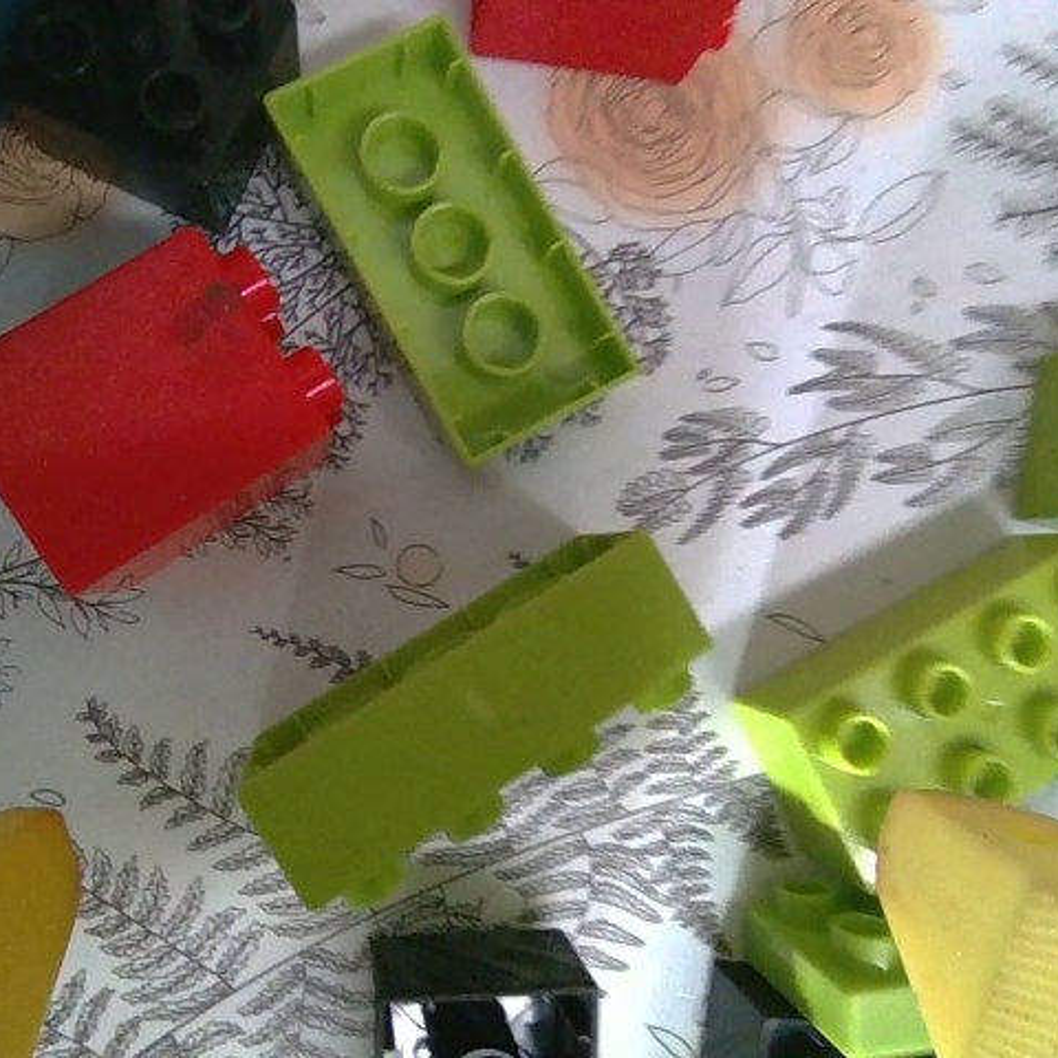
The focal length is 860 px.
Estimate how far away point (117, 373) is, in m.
0.11
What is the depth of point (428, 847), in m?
0.14
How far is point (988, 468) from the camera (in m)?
0.16
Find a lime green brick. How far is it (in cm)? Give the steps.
Location: (404, 754)
Endpoints: (271, 849), (677, 587)
Size in pixels = √((677 − 271)² + (849 − 587)²) = 483 px
Physical size ≈ 6.2 cm
Depth = focal length × physical size / size in pixels = 860 × 6.2 / 483 = 11.0 cm
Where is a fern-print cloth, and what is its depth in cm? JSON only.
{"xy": [840, 307], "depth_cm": 15.5}
